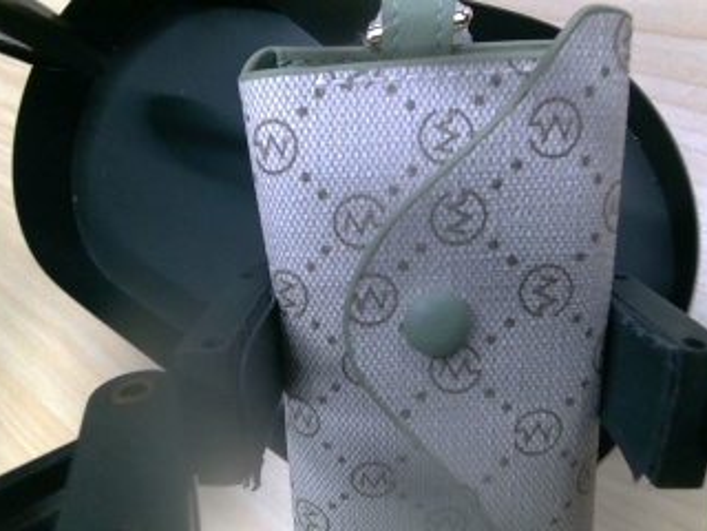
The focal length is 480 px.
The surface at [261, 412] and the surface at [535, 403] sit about 4.5 cm from each other.
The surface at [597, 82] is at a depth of 6.4 cm.
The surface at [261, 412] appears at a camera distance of 7.9 cm.
